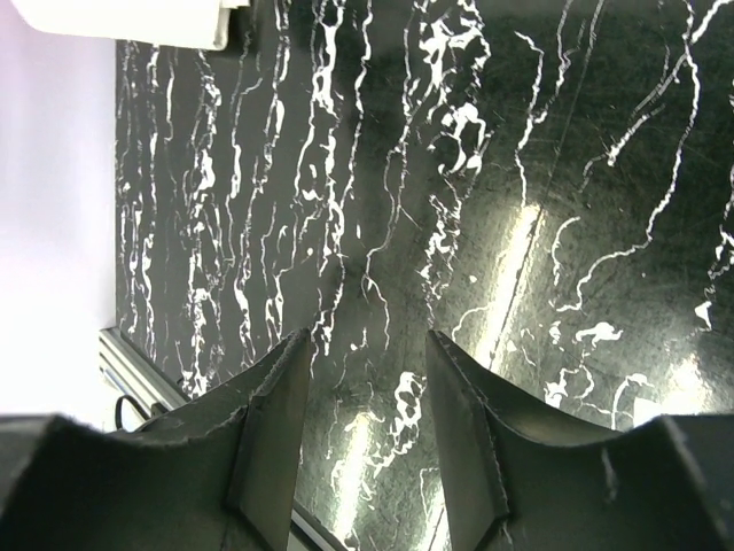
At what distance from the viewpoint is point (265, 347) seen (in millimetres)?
453

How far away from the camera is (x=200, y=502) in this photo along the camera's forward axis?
0.057 metres

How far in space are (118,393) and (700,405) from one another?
31.15 inches

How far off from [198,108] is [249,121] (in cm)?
9.1

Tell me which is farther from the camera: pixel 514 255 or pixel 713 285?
pixel 514 255

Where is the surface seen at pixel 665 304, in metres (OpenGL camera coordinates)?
(0.149, -0.012, -0.225)

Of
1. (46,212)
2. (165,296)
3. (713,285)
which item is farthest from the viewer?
(46,212)

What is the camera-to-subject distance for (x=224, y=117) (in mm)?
444

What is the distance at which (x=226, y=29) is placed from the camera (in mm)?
404

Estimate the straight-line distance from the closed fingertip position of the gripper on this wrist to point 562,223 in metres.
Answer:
0.159

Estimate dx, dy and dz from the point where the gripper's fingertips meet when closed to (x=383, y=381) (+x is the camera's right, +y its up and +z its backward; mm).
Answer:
(11, -61, -207)

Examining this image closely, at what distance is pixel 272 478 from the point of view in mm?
95

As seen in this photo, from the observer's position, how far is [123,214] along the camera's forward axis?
2.063 ft

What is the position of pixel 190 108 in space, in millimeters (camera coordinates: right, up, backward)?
(-194, 185, -480)

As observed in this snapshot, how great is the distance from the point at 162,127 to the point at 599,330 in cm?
50.9

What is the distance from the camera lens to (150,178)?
0.560 m

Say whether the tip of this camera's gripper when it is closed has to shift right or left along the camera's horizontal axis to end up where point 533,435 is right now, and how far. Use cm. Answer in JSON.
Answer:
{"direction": "right", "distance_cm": 2.5}

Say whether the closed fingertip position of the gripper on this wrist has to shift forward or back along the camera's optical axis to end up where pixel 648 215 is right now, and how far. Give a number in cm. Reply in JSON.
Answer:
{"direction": "forward", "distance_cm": 7.6}

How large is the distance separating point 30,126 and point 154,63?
214 mm

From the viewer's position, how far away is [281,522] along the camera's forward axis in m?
0.105

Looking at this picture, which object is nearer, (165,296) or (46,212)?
(165,296)

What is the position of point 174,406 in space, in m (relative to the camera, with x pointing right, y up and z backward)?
(-0.267, -0.172, -0.607)

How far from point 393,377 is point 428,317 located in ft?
0.200

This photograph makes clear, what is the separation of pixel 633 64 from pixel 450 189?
11.8 cm

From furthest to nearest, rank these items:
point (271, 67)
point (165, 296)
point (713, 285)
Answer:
point (165, 296) > point (271, 67) > point (713, 285)

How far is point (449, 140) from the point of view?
29.0 cm

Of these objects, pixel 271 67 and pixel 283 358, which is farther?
pixel 271 67
